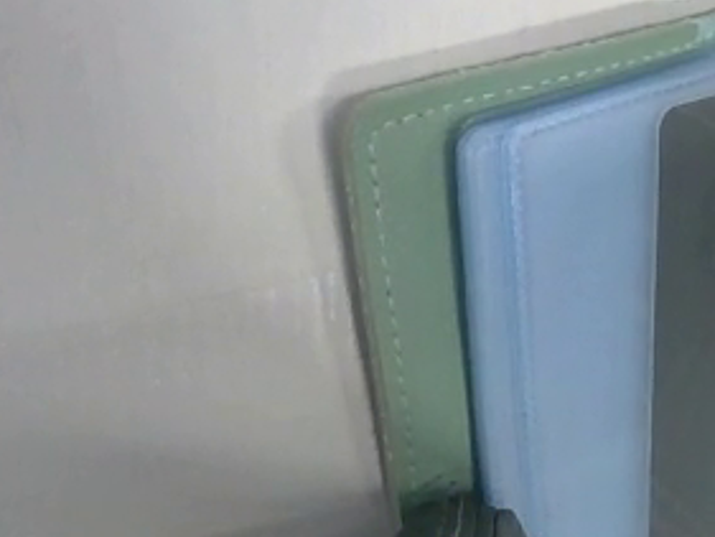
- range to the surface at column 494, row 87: 5.3 inches.
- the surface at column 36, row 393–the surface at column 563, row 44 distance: 3.3 inches.
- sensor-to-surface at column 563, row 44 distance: 5.6 inches.
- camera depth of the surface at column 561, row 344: 5.8 inches.
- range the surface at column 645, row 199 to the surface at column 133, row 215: 3.0 inches.
